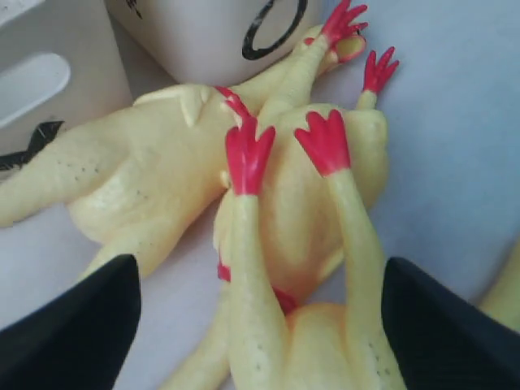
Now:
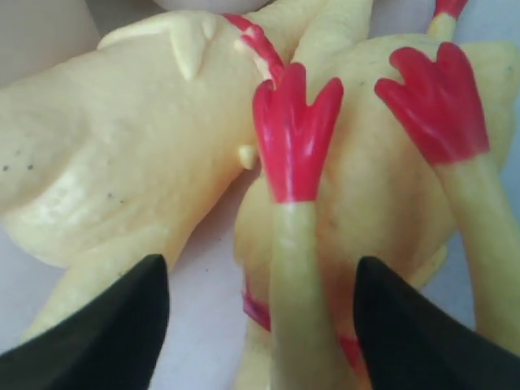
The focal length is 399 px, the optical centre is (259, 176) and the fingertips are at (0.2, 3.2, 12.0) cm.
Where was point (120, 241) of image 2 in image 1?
[142, 224]
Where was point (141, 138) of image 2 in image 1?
[159, 159]
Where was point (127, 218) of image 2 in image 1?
[147, 209]
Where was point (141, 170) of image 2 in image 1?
[158, 179]
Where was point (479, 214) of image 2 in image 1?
[344, 201]
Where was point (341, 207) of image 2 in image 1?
[277, 203]
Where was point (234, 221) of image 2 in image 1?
[215, 217]
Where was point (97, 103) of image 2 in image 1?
[135, 137]
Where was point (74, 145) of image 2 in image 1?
[120, 159]
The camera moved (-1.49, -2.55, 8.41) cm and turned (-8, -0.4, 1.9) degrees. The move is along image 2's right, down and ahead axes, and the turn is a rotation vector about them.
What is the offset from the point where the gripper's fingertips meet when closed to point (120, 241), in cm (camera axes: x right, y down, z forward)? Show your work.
Same point in image 1: (142, 224)
Lens distortion: small
Corrected for the turn = (142, 224) rotated by (8, 0.4, -1.9) degrees = (147, 172)
Shift in y = 172 - 241 = -69 px
Pixels from centre = 172 - 176 = -4 px
Depth = (focal length * move down - pixels from centre * move ahead) / shift = (399 * (-2.55) - (-4) * 8.41) / (-69) = (-1017.45 - (-33.64)) / (-69) = -983.81 / (-69) = 14.3 cm
Right of the camera = (x - centre x) * depth / focal length = (120 - 259) * 14.3 / 399 = -5.0 cm
Down from the camera = (y - centre y) * depth / focal length = (241 - 176) * 14.3 / 399 = 2.3 cm
From the fingertips = (right, down, depth) - fingertips = (-5.0, 2.3, 14.3) - (0.2, 3.2, 12.0) = (-5.2, -0.9, 2.3) cm
If I closed now, would that point be between the fingertips? no
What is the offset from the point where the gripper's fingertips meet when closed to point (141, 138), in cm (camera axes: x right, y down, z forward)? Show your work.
Same point in image 1: (159, 159)
Lens distortion: small
Corrected for the turn = (159, 159) rotated by (8, 0.4, -1.9) degrees = (159, 106)
Shift in y = 106 - 138 = -32 px
Pixels from centre = 106 - 176 = -70 px
Depth = (focal length * move down - pixels from centre * move ahead) / shift = (399 * (-2.55) - (-70) * 8.41) / (-32) = (-1017.45 - (-588.7)) / (-32) = -428.75 / (-32) = 13.4 cm
Right of the camera = (x - centre x) * depth / focal length = (141 - 259) * 13.4 / 399 = -4.0 cm
Down from the camera = (y - centre y) * depth / focal length = (138 - 176) * 13.4 / 399 = -1.3 cm
From the fingertips = (right, down, depth) - fingertips = (-4.0, -1.3, 13.4) - (0.2, 3.2, 12.0) = (-4.2, -4.5, 1.4) cm
If I closed now, would that point be between the fingertips? no
